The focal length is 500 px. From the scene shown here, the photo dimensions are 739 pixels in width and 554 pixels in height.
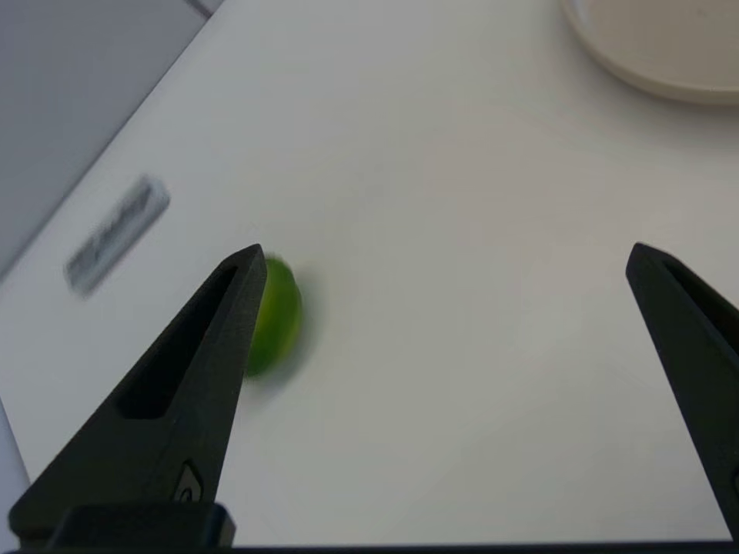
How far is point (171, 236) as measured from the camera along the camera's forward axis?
0.461 m

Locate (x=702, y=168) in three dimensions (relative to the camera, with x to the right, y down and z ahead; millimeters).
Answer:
(184, -60, 258)

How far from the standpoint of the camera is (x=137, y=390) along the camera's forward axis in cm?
8.3

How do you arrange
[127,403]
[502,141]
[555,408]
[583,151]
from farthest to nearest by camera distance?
[502,141], [583,151], [555,408], [127,403]

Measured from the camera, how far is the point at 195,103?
49.2 centimetres

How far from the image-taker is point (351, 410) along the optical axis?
0.329 metres

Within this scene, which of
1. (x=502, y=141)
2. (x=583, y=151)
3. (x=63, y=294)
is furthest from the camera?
(x=63, y=294)

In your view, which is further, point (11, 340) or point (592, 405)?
point (11, 340)

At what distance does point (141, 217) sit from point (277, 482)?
10.73 inches

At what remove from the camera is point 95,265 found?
0.486 meters

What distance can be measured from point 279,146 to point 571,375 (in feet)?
0.962

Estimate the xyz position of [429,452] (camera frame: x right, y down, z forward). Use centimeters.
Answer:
(3.7, 10.6, 29.5)

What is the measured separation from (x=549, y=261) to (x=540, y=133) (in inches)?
3.39

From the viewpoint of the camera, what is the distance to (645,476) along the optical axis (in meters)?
0.236

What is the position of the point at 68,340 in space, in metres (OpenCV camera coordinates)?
(-0.285, 0.061, 0.497)

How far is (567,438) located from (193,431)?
0.233 meters

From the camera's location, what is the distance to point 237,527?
1.145ft

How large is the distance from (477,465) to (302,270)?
187 millimetres

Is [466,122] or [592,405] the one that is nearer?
[592,405]

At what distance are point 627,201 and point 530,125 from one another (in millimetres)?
82

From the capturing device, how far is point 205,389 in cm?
8.5

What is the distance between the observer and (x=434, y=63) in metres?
0.367

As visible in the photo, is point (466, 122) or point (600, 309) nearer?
point (600, 309)
